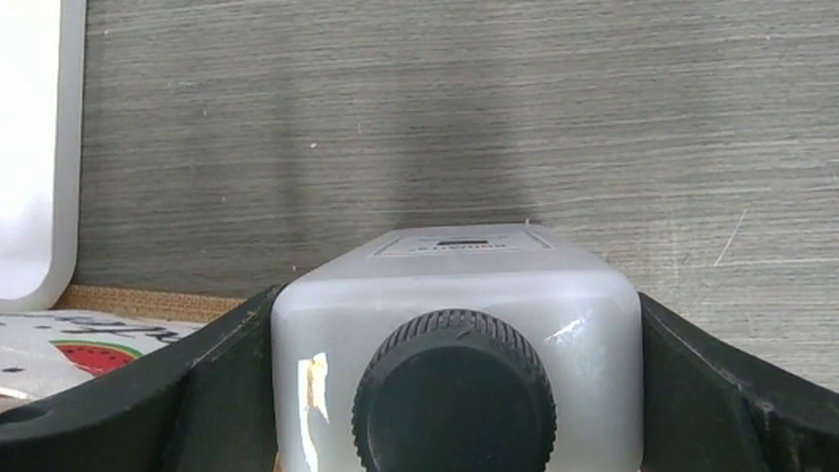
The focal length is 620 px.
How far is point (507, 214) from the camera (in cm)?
28.0
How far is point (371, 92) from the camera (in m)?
0.279
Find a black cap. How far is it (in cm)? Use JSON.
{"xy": [455, 411], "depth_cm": 10.0}
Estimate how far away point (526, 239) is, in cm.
19.8
